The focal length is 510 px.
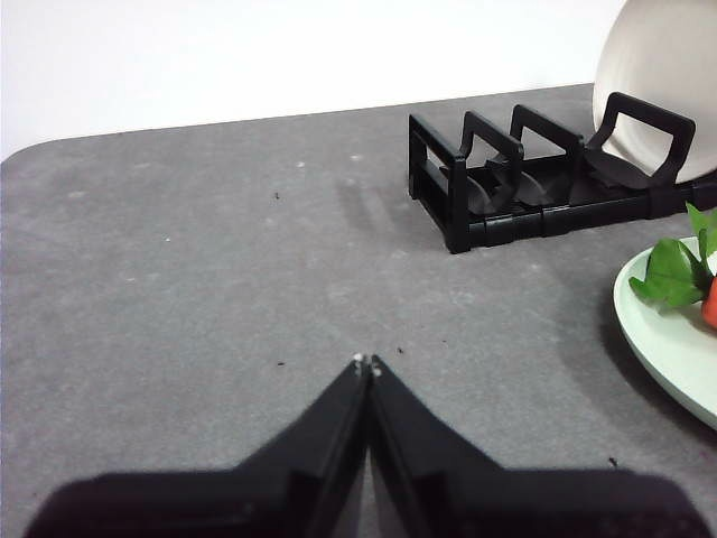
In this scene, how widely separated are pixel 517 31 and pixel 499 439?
26.63 inches

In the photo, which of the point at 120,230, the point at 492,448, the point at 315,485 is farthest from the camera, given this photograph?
the point at 120,230

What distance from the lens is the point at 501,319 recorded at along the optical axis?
12.99 inches

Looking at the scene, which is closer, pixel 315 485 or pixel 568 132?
pixel 315 485

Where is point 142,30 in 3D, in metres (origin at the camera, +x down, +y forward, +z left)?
(-0.301, 0.643, 0.282)

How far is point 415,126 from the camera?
456 mm

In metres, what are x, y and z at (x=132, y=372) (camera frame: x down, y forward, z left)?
(0.062, 0.306, 0.140)

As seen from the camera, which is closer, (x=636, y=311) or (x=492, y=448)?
(x=492, y=448)

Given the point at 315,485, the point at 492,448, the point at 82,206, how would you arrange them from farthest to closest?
the point at 82,206
the point at 492,448
the point at 315,485

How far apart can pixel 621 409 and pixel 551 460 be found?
0.053 m

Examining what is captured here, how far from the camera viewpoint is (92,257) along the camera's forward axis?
42.1cm

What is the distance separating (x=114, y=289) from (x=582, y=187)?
1.334ft

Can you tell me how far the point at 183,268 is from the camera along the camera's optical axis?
0.401m

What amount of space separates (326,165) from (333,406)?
1.611ft

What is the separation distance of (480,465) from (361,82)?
724 mm

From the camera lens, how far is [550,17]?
0.748 meters

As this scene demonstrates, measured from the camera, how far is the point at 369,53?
71.7 centimetres

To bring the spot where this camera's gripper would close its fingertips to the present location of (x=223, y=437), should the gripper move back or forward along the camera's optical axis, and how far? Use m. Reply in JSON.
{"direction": "forward", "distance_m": 0.130}

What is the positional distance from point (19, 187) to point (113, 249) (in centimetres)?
21.8

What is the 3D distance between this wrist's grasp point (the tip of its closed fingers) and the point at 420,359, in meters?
0.176

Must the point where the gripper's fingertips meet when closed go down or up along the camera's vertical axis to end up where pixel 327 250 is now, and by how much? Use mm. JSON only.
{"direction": "up", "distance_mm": 43}

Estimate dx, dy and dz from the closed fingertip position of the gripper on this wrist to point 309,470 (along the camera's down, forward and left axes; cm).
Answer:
(0.3, -5.6, 0.9)

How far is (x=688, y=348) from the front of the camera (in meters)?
0.294

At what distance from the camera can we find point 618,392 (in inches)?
10.82

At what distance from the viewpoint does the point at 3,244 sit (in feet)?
1.467

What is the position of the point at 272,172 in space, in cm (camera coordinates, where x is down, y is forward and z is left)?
(-10.7, 55.6, 10.3)

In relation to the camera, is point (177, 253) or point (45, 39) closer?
point (177, 253)
